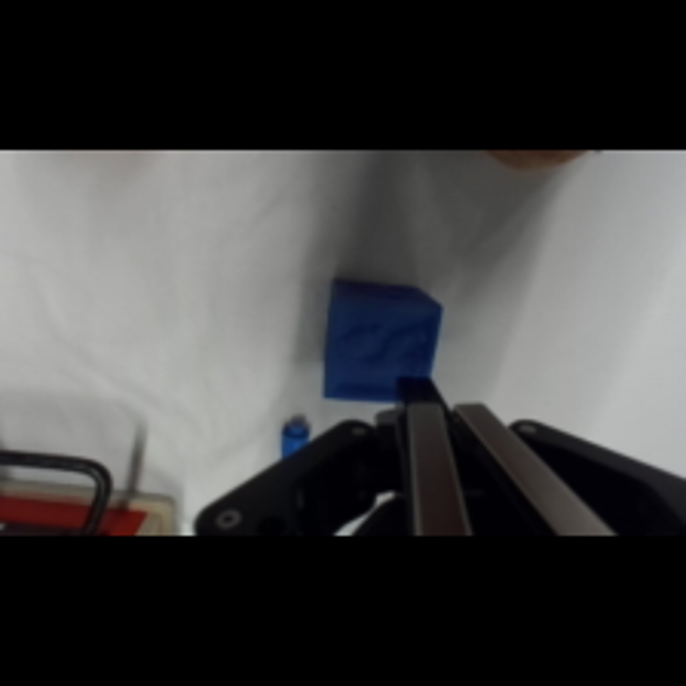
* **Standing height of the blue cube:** 0.055 meters
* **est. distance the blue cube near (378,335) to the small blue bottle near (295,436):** 0.097 meters
